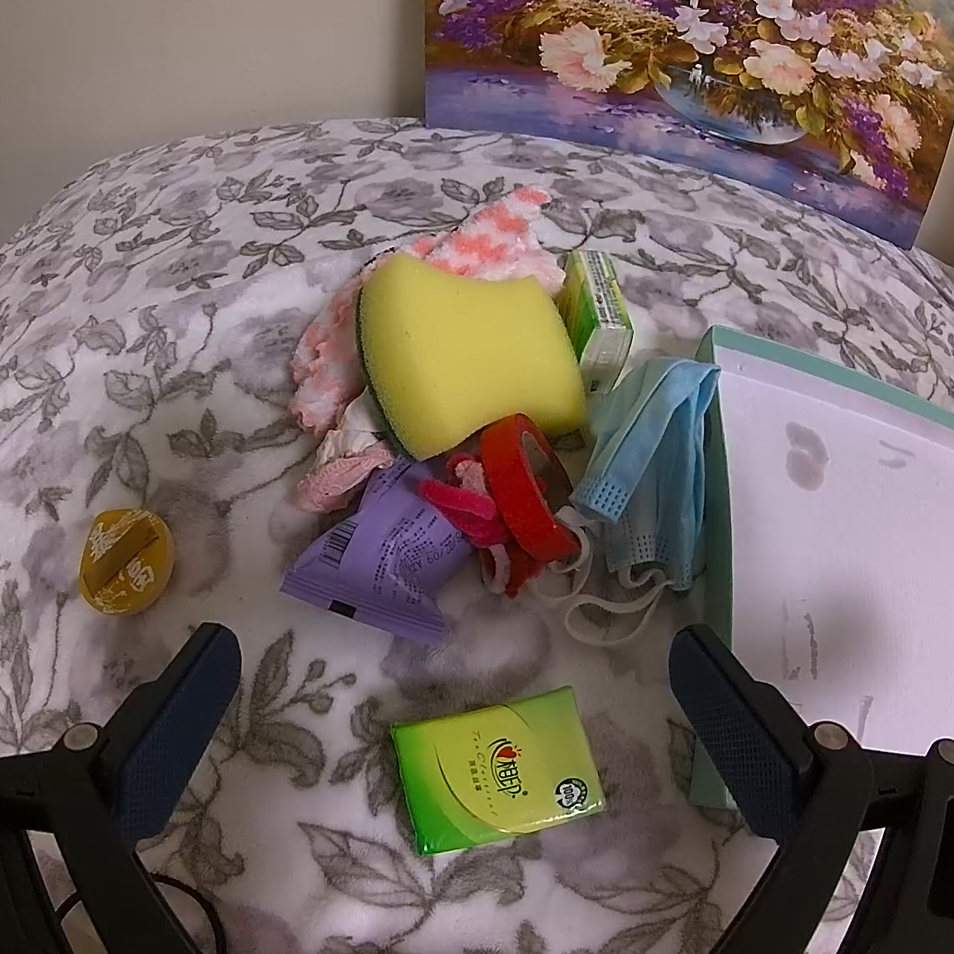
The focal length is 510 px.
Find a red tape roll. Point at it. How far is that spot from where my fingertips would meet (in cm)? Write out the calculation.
Where the fingertips would meet: at (450, 614), depth ≈ 13.1 cm
Red tape roll: at (516, 452), depth ≈ 18.0 cm
Ahead = object depth - fingertip depth = 18.0 - 13.1 = 4.9 cm
Right of the fingertips ≈ 2.3 cm
Down from the fingertips ≈ -4.5 cm
Distance = sqrt(ahead^2 + right^2 + down^2) = sqrt(4.9^2 + 2.3^2 + (-4.5)^2) = 7.0 cm
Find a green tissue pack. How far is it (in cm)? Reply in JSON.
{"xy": [497, 771], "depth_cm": 14.4}
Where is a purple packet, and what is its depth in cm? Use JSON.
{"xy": [382, 565], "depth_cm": 17.4}
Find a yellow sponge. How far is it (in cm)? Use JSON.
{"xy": [456, 354], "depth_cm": 17.6}
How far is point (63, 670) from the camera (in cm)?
17.5
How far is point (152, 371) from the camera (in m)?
0.263
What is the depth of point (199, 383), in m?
0.257
